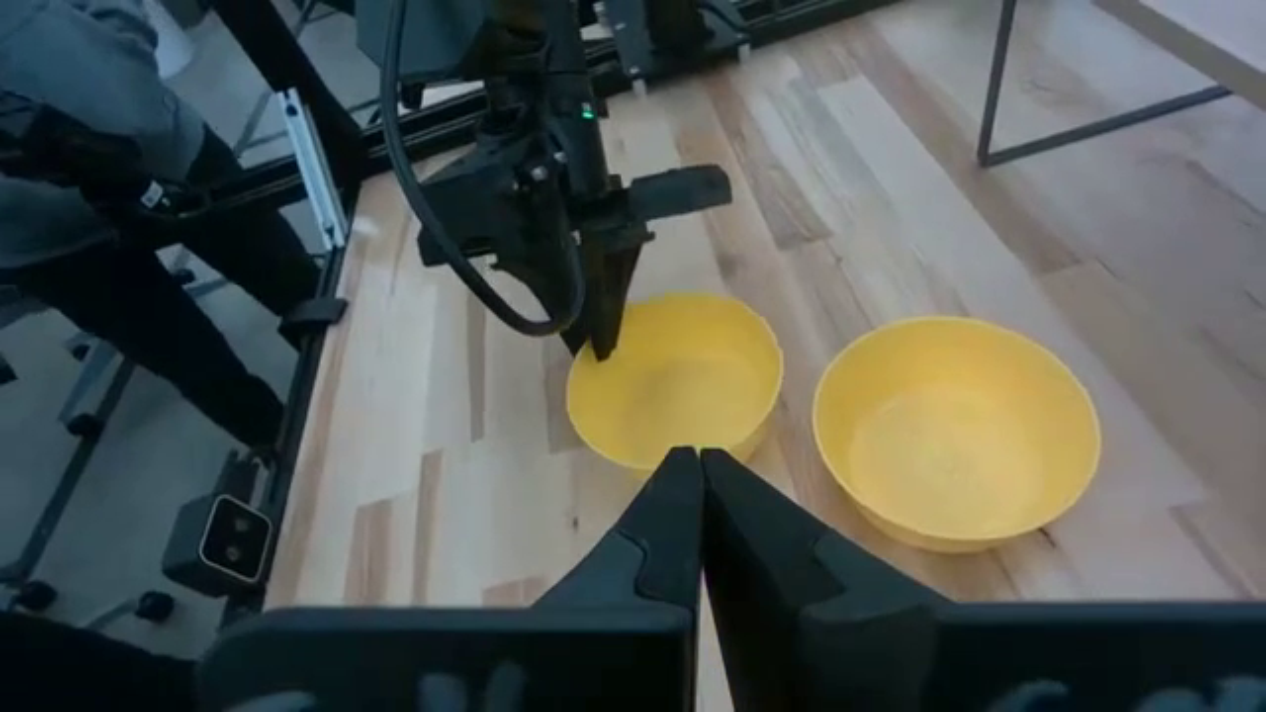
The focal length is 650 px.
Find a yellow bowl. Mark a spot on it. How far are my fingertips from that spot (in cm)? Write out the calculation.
Where the fingertips would meet: at (699, 470), depth ≈ 10.9 cm
Yellow bowl: at (956, 424), depth ≈ 33.6 cm
Forward = object depth - fingertip depth = 33.6 - 10.9 = 22.7 cm
Right of the fingertips ≈ 15.7 cm
Down from the fingertips ≈ 1.5 cm
Straight-line distance = √(forward² + right² + down²) = √(22.7² + 15.7² + 1.5²) = 27.6 cm
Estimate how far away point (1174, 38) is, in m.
0.27
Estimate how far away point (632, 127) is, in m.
0.60
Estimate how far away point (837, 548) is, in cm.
6.9
